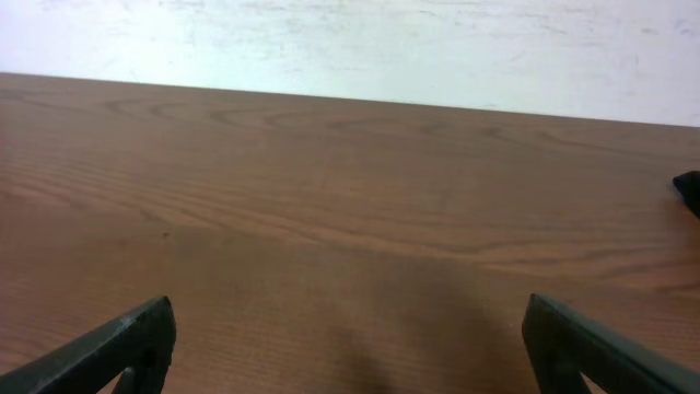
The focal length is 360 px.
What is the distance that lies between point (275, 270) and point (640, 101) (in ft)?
1.913

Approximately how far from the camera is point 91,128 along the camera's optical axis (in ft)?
1.731

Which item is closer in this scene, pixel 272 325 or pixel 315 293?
pixel 272 325

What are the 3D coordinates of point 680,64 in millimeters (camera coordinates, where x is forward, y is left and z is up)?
(487, -462, 181)

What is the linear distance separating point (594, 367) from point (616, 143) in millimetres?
541

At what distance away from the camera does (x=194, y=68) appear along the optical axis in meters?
0.644

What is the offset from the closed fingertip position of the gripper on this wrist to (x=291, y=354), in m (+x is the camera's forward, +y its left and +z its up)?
(0.155, 0.039, -0.077)

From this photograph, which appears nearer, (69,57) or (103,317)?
(103,317)

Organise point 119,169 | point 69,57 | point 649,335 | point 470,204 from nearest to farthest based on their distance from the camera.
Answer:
1. point 649,335
2. point 470,204
3. point 119,169
4. point 69,57

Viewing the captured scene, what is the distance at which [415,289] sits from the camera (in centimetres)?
29.4

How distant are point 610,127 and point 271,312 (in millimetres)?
555

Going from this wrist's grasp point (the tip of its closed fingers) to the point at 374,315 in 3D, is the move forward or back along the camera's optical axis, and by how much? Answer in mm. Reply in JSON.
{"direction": "forward", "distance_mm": 180}

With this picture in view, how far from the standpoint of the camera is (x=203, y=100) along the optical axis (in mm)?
611

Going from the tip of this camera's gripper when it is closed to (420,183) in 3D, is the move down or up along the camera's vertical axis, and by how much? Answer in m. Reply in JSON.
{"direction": "up", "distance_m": 0.049}

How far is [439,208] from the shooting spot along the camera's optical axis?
0.377 metres

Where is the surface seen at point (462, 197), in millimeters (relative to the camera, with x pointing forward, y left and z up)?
(393, -128, -2)

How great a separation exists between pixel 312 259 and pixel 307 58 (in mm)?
395

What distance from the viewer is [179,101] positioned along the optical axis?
60.6cm

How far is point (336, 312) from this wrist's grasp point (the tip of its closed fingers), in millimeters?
190

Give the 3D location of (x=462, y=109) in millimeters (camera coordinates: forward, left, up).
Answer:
(577, -188, 139)

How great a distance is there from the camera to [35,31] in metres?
0.666

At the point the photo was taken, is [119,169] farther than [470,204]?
Yes

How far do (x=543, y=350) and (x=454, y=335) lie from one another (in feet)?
0.617

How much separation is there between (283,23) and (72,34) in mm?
421

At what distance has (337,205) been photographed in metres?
0.382

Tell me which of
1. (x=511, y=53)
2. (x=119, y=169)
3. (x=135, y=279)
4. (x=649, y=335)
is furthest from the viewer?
(x=511, y=53)

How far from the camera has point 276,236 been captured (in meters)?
0.343
